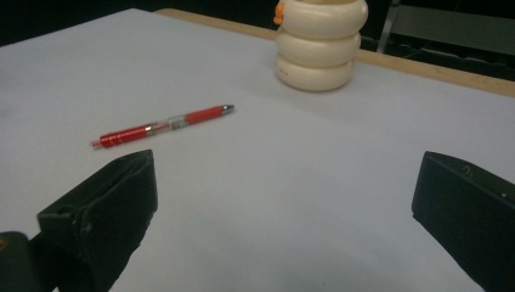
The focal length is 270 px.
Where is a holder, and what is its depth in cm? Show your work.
Location: (320, 43)
Endpoints: (277, 45), (360, 45)
Size in the image = 360 - 277 = 83 px
Real size: about 9.5 cm
Distance from the camera = focal length * real size / size in the image = 270 * 9.5 / 83 = 30.9 cm
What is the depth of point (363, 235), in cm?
18.9
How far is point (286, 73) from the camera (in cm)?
32.6
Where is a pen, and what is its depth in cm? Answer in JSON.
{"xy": [163, 125], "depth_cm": 27.3}
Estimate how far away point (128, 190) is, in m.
0.069
